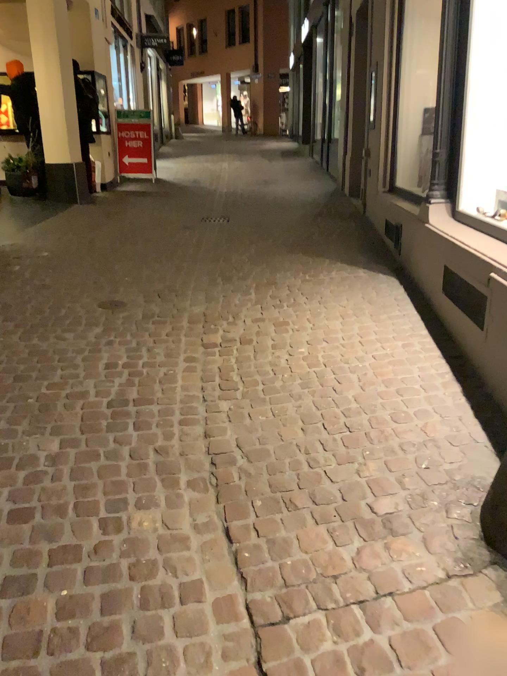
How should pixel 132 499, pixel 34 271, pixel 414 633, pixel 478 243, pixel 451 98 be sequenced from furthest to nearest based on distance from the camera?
pixel 34 271 > pixel 451 98 > pixel 478 243 > pixel 132 499 > pixel 414 633

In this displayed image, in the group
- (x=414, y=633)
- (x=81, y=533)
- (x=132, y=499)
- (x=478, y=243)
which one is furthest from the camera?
(x=478, y=243)

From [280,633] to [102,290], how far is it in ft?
10.2

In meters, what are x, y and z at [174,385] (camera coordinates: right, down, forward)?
(-0.39, 0.27, 2.79)

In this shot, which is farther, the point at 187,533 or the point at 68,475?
the point at 68,475

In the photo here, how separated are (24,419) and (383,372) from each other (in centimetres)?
172

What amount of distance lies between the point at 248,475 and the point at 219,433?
32cm

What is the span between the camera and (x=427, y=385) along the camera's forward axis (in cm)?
267

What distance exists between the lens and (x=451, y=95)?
11.7 feet

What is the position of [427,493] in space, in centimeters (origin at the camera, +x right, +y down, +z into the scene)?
(62, 57, 196)

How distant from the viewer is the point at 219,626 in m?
1.52

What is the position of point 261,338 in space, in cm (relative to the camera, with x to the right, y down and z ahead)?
(5, 4, 333)

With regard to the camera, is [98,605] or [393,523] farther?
[393,523]

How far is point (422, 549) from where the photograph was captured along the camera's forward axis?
68.4 inches

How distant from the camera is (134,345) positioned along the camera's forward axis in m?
3.23

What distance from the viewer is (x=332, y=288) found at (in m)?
4.14

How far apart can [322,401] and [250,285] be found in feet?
6.05

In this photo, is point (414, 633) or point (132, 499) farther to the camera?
point (132, 499)

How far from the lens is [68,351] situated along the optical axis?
3129 millimetres

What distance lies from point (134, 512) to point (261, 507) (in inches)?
17.3

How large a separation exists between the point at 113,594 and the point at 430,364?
1.93 meters

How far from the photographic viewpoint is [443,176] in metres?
3.68

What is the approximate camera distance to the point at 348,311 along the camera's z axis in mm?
3660
